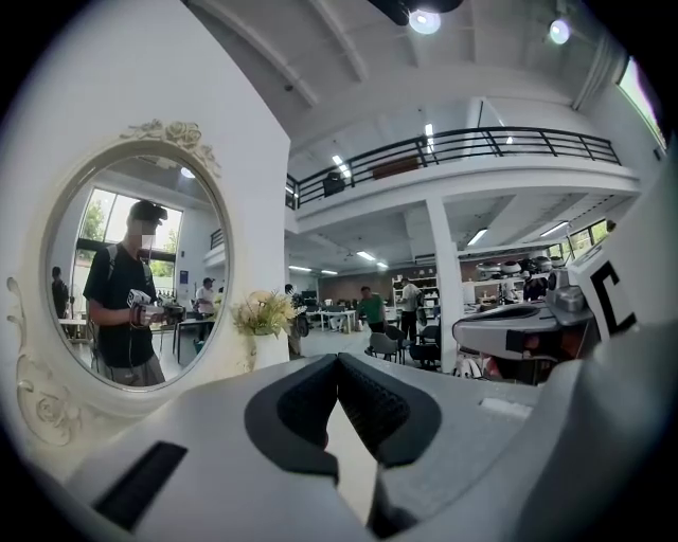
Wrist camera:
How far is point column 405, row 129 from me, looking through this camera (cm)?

Roughly 296.2 centimeters.

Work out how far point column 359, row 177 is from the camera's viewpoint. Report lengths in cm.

Around 280.8 centimeters.

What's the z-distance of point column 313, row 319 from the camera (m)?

Maybe 6.265 meters.

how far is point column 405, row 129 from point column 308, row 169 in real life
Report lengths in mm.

Close to 2738 millimeters.

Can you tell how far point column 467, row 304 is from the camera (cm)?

I'd estimate 193.0 centimeters.

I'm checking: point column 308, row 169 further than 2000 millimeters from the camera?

yes

